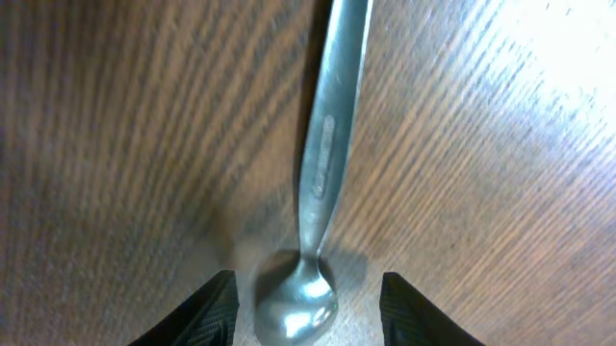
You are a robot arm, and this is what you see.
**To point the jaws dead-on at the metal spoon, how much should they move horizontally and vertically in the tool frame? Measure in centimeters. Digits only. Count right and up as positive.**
-0.3, -1.4

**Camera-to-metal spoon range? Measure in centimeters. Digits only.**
10.4

